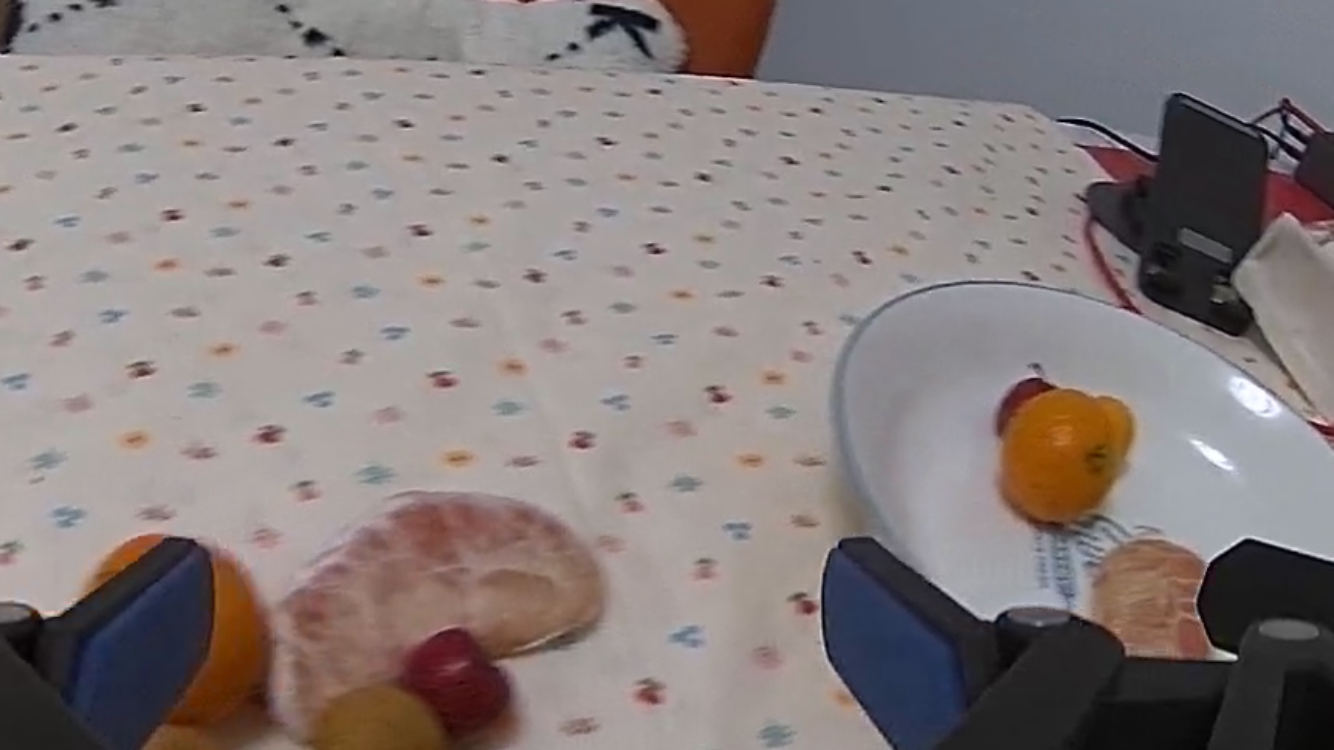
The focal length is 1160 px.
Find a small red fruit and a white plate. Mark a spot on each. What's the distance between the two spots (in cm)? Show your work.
Small red fruit: pixel (443, 670), depth ≈ 23.4 cm
White plate: pixel (1227, 467), depth ≈ 34.9 cm
Gap across the image ≈ 26.5 cm
Depth gap = 34.9 - 23.4 = 11.5 cm
Straight-line distance = sqrt(gap across the image^2 + depth gap^2) = sqrt(26.5^2 + 11.5^2) = 28.9 cm
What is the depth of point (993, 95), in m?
1.378
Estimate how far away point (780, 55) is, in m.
1.877
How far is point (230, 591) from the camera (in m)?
0.228
